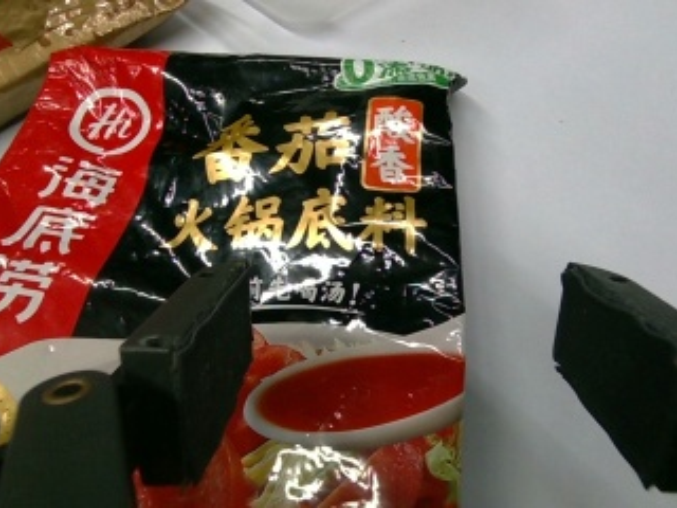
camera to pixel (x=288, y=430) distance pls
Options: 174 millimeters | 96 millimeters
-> 96 millimeters
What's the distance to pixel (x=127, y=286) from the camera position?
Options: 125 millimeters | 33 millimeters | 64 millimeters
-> 125 millimeters
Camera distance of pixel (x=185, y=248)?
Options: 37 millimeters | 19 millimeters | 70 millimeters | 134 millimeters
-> 134 millimeters
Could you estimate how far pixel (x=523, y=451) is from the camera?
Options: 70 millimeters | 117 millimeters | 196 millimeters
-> 117 millimeters
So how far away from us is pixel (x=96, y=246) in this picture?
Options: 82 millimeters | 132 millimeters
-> 132 millimeters
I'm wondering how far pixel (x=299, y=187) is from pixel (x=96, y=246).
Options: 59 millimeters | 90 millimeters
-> 59 millimeters
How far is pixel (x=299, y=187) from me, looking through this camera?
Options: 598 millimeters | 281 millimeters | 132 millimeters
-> 132 millimeters
